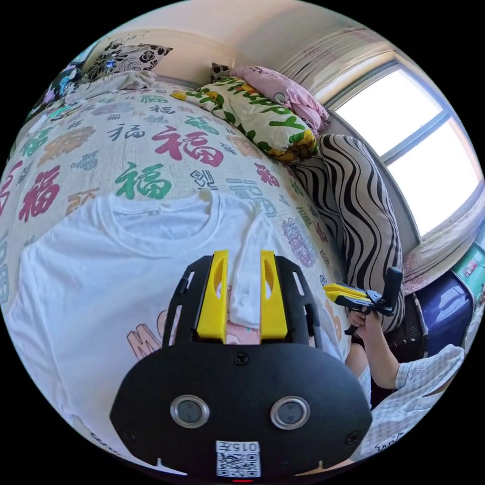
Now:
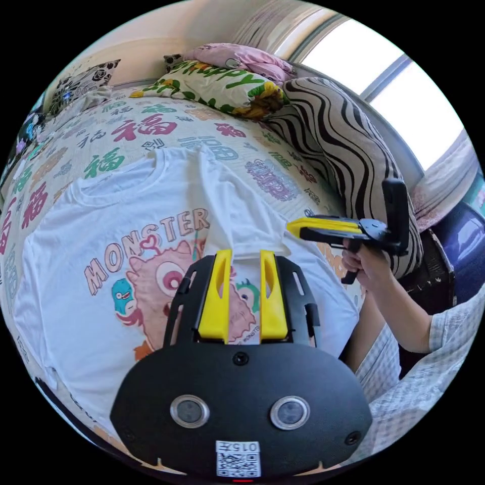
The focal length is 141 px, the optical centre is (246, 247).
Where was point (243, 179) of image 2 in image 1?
[282, 242]
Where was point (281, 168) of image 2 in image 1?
[305, 228]
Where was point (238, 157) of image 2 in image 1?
[276, 214]
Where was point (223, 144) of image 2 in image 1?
[264, 195]
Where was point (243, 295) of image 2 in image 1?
hidden
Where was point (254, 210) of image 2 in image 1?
hidden
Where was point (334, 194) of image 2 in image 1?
[339, 254]
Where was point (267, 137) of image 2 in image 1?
[294, 186]
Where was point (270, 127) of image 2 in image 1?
[295, 174]
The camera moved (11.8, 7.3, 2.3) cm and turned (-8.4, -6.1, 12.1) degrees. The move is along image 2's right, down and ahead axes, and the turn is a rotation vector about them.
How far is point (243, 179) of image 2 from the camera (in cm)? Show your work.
In image 1: (282, 242)
Lens distortion: small
With the camera's turn undone = (282, 242) rotated by (8.4, 6.1, -12.1) degrees = (295, 211)
Shift in x = 295 - 243 = 52 px
Pixels from centre = 295 - 246 = 49 px
Depth = (focal length * move right - pixels from centre * move ahead) / shift = (141 * 11.8 - 49 * 2.3) / 52 = (1663.8 - 112.7) / 52 = 1551.1 / 52 = 29.8 cm
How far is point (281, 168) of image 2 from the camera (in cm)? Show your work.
In image 1: (305, 228)
Lens distortion: too large to triangulate
Depth by eye: about 40.2 cm
